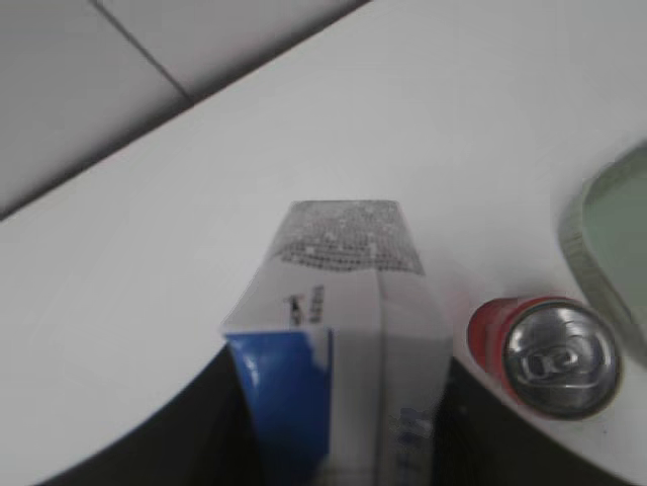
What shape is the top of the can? Round
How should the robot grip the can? Gently around its sides, without crushing it.
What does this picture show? A gripper holds a white and blue carton above a white surface, with a red can and part of a pale green object on the right.
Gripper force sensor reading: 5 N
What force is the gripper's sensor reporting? The gripper's force sensor reads 5 N.
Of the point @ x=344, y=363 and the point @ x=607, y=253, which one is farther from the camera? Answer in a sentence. The point @ x=607, y=253 is further away.
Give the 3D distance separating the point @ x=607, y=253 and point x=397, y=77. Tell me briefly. Best guess: 0.210 m.
